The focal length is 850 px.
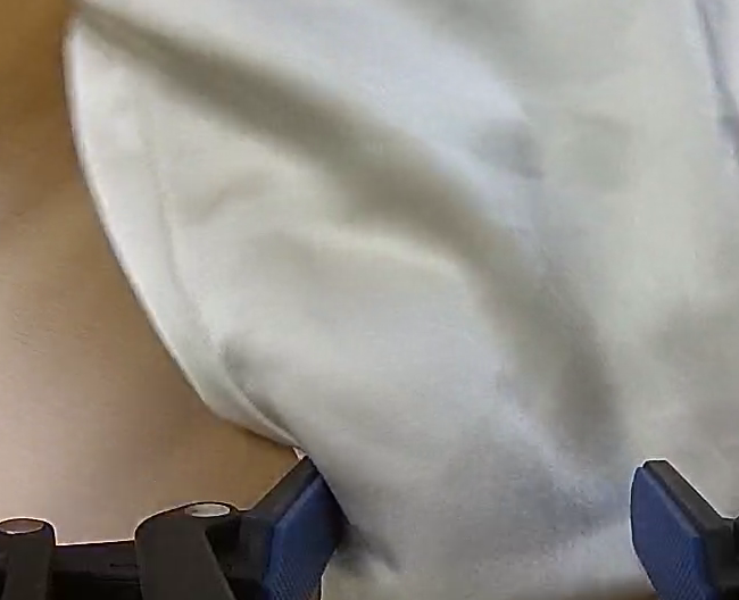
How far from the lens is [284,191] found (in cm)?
14.0

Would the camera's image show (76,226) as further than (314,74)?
Yes

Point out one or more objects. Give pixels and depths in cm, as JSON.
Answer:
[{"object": "white satin shirt", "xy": [480, 74], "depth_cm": 14.7}]

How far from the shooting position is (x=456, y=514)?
131mm

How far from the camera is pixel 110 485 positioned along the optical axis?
0.550 ft

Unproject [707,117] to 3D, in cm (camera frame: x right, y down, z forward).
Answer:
(6.4, -3.5, 15.0)

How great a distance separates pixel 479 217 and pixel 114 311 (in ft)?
0.291

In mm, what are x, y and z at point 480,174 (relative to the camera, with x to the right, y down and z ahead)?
(18, -21, 138)

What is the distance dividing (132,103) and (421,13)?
0.055m

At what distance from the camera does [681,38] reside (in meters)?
0.153

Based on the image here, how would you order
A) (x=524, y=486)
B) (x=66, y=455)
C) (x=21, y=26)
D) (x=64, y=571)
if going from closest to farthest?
(x=64, y=571), (x=524, y=486), (x=66, y=455), (x=21, y=26)

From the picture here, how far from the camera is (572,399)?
0.137m

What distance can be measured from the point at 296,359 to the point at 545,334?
0.040m

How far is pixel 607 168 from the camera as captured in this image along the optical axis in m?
0.147

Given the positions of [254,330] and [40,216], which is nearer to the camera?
[254,330]

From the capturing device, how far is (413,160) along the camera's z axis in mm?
135

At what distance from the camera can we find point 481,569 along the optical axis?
5.21 inches

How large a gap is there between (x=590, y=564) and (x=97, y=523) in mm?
97
